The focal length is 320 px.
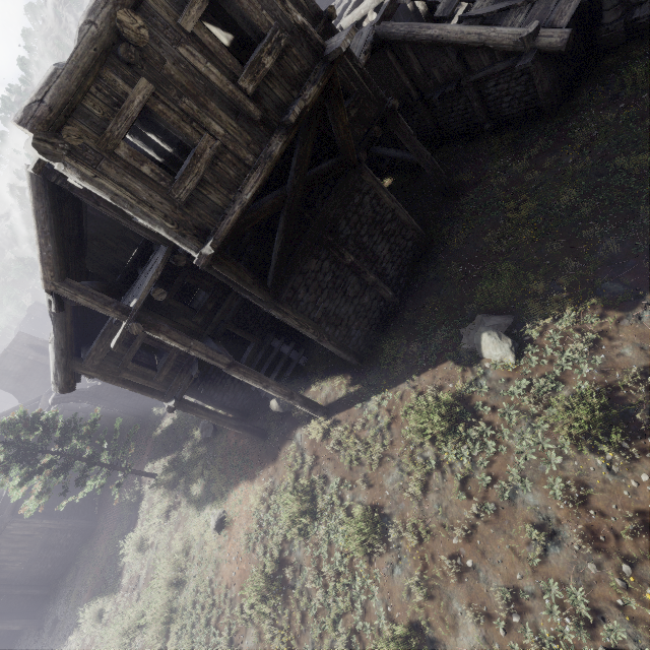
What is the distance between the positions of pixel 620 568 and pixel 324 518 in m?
6.96

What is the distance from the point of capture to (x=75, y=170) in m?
5.04

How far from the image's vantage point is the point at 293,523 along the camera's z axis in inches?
420

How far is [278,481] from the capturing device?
39.7ft

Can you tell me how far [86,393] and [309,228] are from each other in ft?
74.6

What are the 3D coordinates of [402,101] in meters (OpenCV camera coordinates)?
(3.48, -10.03, 14.55)

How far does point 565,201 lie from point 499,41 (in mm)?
5868

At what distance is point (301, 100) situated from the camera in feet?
19.8

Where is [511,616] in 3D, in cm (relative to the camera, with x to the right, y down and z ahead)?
(340, 533, 593)

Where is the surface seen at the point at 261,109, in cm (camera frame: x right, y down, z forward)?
(-120, -409, 616)

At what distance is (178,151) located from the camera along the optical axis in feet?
30.8

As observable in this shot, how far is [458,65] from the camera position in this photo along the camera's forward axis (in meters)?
11.7

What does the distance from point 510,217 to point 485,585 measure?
32.0 ft

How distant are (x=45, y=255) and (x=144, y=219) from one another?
289 cm

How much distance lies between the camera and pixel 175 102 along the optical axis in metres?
5.49

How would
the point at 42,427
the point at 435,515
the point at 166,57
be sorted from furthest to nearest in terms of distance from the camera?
the point at 42,427
the point at 435,515
the point at 166,57

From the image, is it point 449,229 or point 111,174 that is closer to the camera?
point 111,174

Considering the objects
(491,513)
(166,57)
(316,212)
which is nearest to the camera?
(166,57)

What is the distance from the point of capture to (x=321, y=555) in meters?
9.38

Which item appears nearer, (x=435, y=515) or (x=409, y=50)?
(x=435, y=515)

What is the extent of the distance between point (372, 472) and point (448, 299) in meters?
5.80

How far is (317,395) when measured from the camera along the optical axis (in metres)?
13.0
